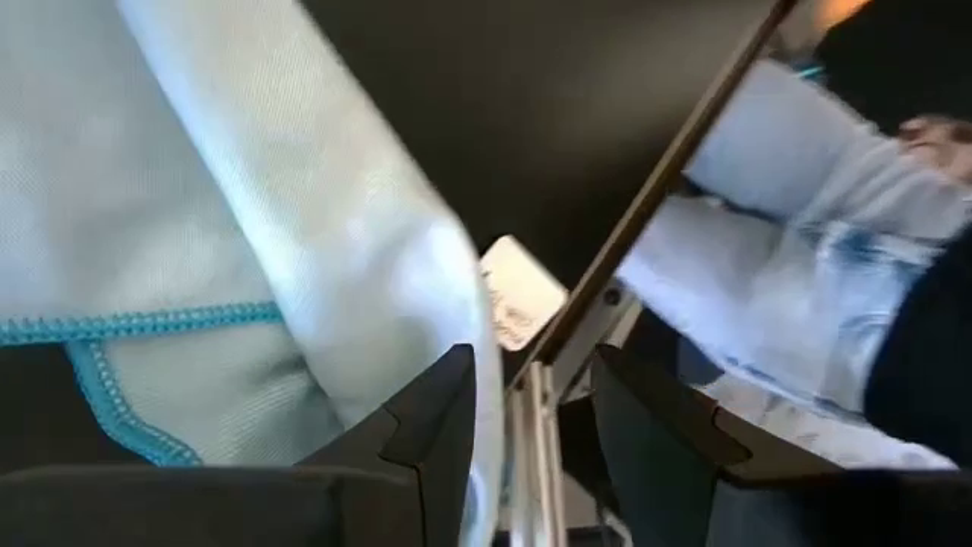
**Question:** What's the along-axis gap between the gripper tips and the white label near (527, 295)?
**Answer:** about 11.1 cm

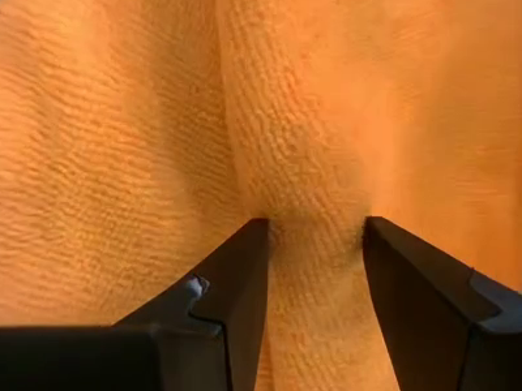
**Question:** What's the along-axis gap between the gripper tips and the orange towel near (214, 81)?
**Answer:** about 1.3 cm

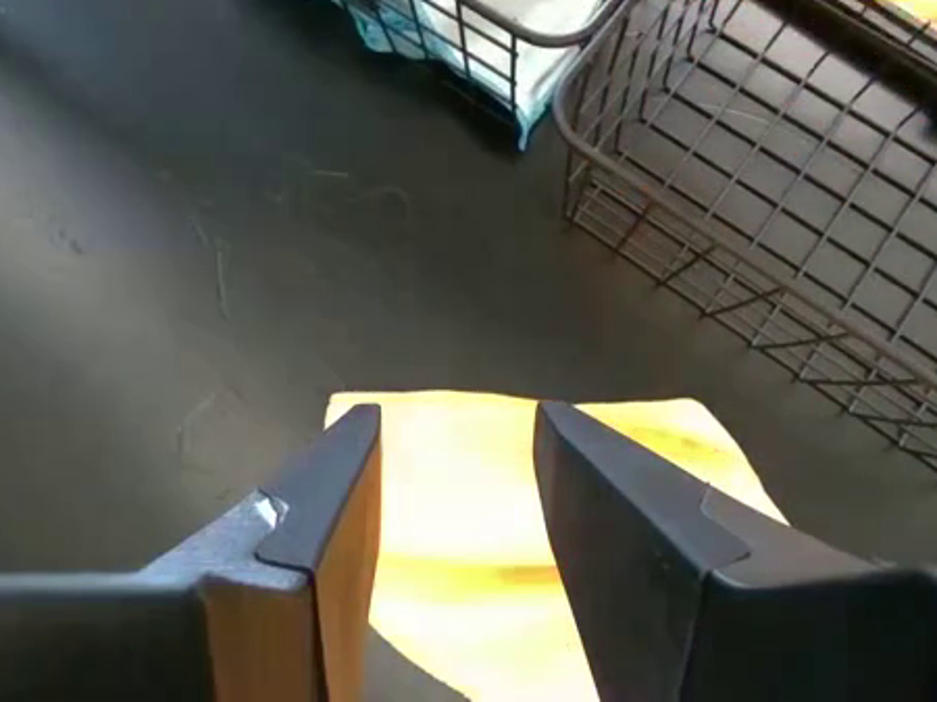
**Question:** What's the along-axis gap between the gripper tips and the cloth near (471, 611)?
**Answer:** about 14.8 cm

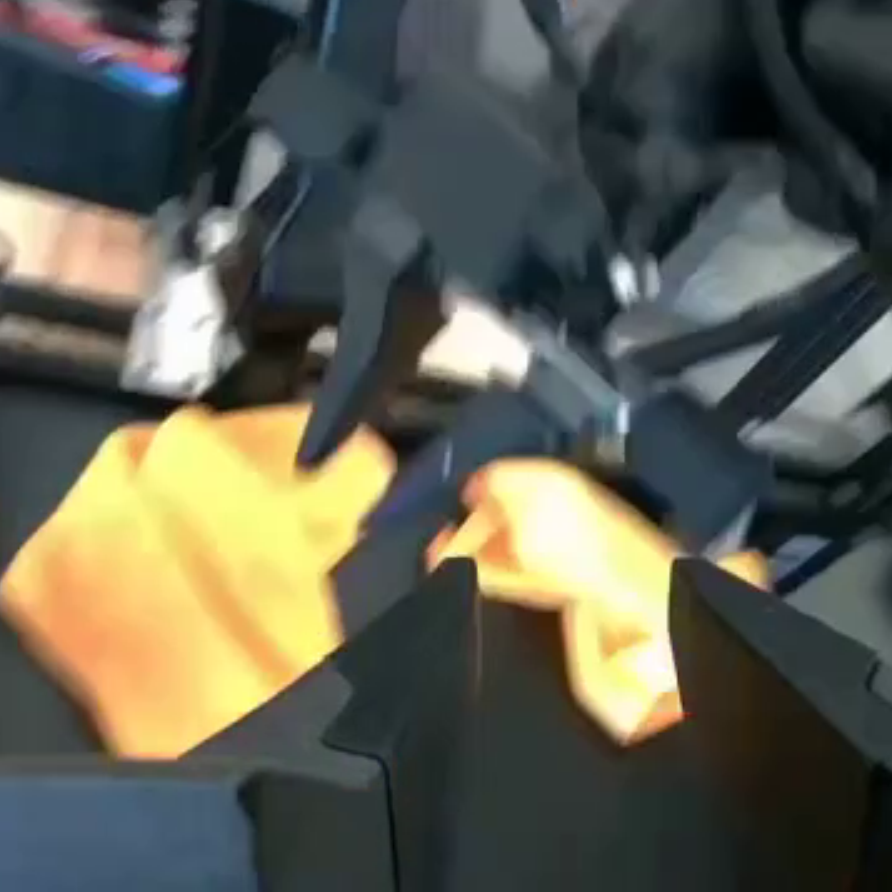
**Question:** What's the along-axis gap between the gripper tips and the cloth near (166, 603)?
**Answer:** about 28.2 cm

